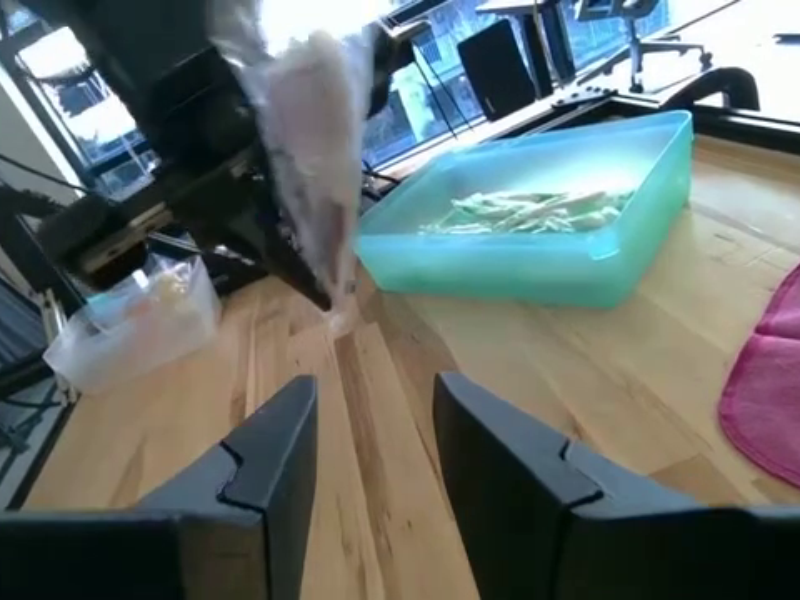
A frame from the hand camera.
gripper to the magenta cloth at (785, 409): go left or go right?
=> Right
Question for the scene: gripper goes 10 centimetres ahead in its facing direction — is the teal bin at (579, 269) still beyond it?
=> Yep
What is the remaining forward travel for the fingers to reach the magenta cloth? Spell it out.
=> Thirteen centimetres
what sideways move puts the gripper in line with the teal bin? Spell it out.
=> Fifteen centimetres right
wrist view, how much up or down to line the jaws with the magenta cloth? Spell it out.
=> Eight centimetres down
